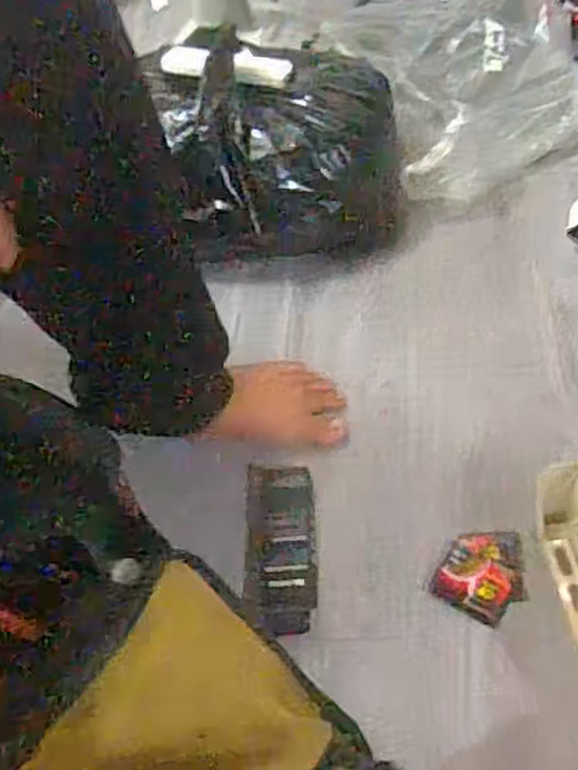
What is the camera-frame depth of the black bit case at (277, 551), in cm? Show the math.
Edges: (283, 467), (280, 637)
Real span across the line of sight ≈ 16.0 cm
Apparent span = √((283 - 280)² + (637 - 467)²) = 170 px
Focal length ≈ 750 px
Distance from the camera = focal length · real span / apparent span = 750 · 16.0 / 170 = 70.6 cm
